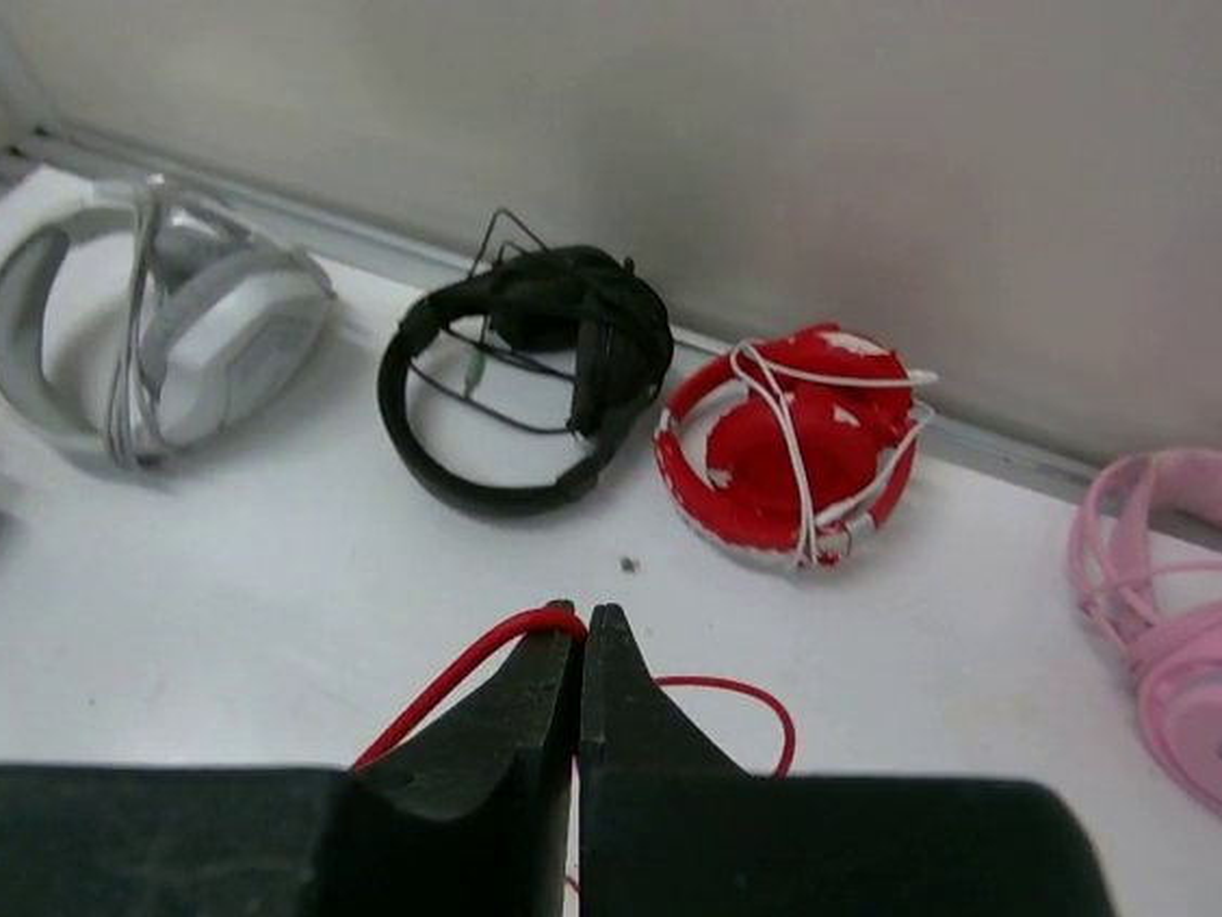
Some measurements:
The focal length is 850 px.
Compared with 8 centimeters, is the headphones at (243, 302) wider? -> Yes
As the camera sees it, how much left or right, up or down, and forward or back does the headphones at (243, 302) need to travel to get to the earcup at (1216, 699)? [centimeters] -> Right 47.5 centimeters, down 20.0 centimeters, back 8.9 centimeters
